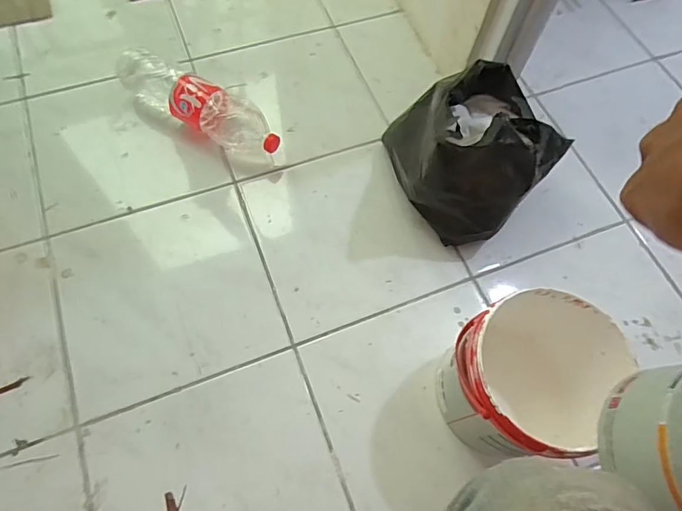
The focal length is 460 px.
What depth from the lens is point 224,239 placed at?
2.437ft

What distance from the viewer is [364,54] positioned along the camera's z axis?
0.93 metres

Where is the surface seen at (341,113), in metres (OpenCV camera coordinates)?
(0.002, -0.266, 0.863)

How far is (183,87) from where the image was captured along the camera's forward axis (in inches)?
29.66

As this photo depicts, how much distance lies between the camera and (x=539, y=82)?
2.958 feet

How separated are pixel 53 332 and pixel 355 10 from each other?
0.83 m

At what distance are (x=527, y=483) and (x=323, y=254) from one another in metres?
0.49

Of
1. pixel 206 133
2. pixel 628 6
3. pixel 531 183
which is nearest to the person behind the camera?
pixel 531 183

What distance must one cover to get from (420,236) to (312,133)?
27.9 centimetres

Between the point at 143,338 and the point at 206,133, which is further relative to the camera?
the point at 206,133

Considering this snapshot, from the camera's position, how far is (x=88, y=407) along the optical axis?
2.049ft

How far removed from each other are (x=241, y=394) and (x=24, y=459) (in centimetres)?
27.7

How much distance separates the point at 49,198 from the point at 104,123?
0.16 meters

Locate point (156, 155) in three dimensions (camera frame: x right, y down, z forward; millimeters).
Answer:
(-315, -171, 788)

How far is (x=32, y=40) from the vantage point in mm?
876

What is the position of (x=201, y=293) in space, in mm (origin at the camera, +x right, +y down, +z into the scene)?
(-212, 59, 706)

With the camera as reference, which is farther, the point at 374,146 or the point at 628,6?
the point at 628,6

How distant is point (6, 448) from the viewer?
1.960ft

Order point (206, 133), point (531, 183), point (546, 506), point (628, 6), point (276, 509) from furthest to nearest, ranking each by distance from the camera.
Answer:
point (628, 6), point (206, 133), point (531, 183), point (276, 509), point (546, 506)

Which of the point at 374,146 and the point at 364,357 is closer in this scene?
the point at 364,357

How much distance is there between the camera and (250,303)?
69.7 centimetres

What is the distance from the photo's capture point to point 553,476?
0.29 metres

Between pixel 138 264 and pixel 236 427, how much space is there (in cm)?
29.3
